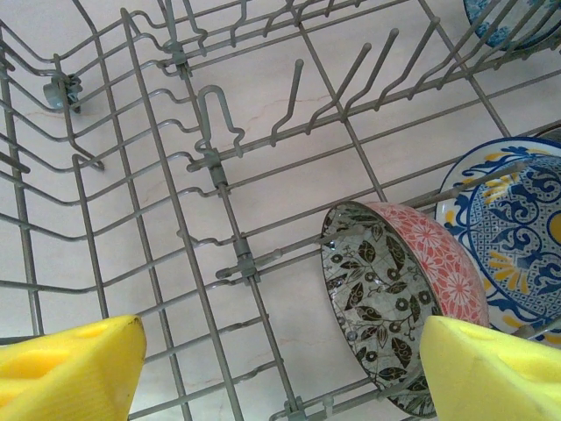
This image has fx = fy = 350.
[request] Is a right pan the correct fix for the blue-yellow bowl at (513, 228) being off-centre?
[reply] Yes.
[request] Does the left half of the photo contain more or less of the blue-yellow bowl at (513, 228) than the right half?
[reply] Less.
